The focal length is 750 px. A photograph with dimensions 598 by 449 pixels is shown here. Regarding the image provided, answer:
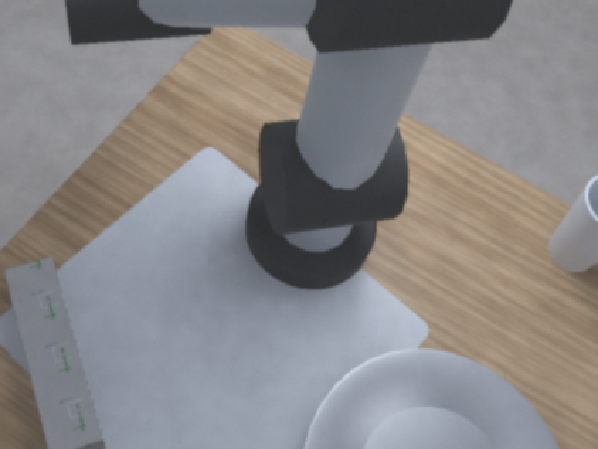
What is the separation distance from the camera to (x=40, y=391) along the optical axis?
667 millimetres

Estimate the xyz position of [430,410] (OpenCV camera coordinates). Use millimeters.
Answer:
(129, 182, 753)

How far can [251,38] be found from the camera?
950mm

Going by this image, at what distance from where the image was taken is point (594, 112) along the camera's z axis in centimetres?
186.1

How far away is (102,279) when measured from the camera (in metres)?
0.765

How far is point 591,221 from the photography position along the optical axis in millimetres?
770

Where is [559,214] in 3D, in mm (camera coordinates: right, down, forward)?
(309, -13, 895)

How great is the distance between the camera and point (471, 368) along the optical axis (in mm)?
769

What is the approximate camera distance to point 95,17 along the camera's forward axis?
57.5 cm

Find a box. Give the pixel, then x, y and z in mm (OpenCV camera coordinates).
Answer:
(54, 363), at (-222, 126, 680)

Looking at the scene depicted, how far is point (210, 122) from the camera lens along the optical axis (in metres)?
0.879

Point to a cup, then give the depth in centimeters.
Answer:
(593, 235), 78.2 centimeters
